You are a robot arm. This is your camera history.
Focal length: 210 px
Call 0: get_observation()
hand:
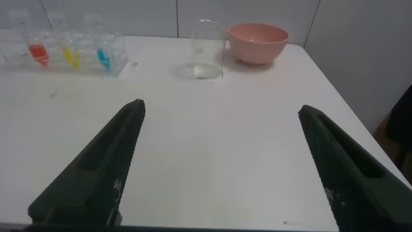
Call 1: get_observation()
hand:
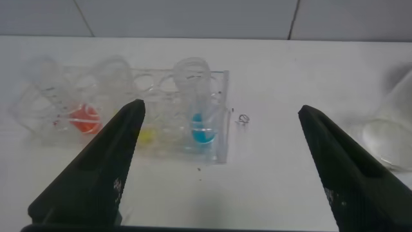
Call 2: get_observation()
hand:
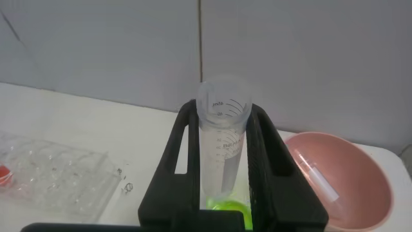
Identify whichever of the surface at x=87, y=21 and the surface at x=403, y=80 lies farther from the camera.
surface at x=87, y=21
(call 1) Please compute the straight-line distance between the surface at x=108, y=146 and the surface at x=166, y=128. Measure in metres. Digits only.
0.187
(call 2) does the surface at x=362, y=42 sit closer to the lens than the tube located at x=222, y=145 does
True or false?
False.
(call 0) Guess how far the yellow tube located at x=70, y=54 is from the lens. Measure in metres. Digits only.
0.462
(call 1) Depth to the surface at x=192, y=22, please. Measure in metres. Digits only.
0.389
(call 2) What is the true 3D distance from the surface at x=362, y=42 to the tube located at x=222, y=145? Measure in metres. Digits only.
0.291
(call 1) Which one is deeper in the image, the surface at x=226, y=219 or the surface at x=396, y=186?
surface at x=226, y=219
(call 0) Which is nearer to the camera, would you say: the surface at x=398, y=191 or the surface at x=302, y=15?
surface at x=398, y=191
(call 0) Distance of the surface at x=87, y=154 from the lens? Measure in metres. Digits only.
0.080
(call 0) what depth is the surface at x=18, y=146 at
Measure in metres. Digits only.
0.305
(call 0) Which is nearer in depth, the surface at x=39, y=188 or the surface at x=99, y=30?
surface at x=39, y=188
